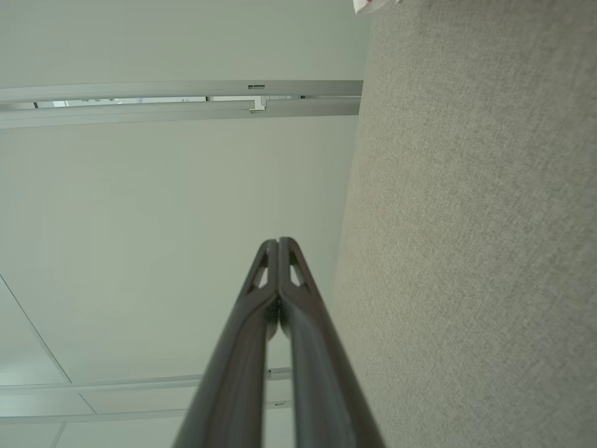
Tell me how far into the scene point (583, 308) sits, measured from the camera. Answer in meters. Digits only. 0.128
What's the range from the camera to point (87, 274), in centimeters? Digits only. 83.8
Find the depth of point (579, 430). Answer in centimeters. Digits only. 13.0
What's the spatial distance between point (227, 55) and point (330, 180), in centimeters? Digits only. 36.9
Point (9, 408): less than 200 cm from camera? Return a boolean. true
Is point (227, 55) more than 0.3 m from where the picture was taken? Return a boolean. true
